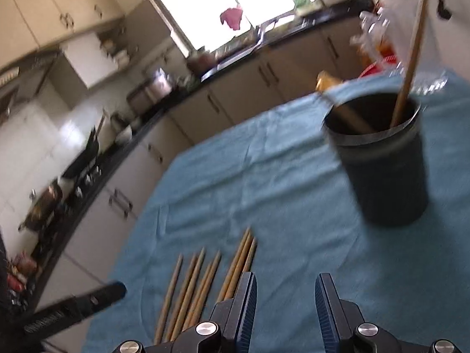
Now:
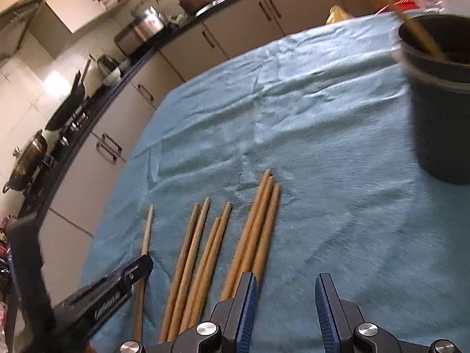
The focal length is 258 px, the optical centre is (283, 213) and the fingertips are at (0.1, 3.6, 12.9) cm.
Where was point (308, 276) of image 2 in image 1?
[271, 306]
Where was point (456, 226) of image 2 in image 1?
[386, 262]
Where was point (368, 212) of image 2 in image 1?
[318, 255]
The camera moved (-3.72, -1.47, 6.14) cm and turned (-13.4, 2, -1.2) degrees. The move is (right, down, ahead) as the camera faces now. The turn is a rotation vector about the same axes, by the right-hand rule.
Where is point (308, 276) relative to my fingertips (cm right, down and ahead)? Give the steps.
Same point in image 1: (271, 306)
Lens distortion: small
Corrected for the turn = (271, 306) rotated by (13.4, -2, 1.2) degrees = (262, 242)
Shift in x = 262 - 308 = -46 px
Pixels from centre = 262 - 283 = -21 px
Depth = (focal length * move right - pixels from centre * move ahead) / shift = (258 * (-3.72) - (-21) * 6.14) / (-46) = (-959.76 - (-128.94)) / (-46) = -830.82 / (-46) = 18.1 cm
Right of the camera = (x - centre x) * depth / focal length = (308 - 283) * 18.1 / 258 = 1.8 cm
Down from the camera = (y - centre y) * depth / focal length = (276 - 213) * 18.1 / 258 = 4.4 cm
Offset = (right, down, depth) - fingertips = (1.8, 4.4, 18.1) - (0.1, 3.6, 12.9) = (1.7, 0.8, 5.2) cm
Is that point where the fingertips would close? no
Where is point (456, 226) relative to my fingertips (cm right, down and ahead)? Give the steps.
Same point in image 1: (386, 262)
Lens distortion: too large to triangulate
Depth ~ 14.4 cm
Right of the camera ~ 11.5 cm
Down from the camera ~ 0.9 cm
Offset = (right, down, depth) - fingertips = (11.5, 0.9, 14.4) - (0.1, 3.6, 12.9) = (11.4, -2.7, 1.5) cm
Is that point where the fingertips would close? no
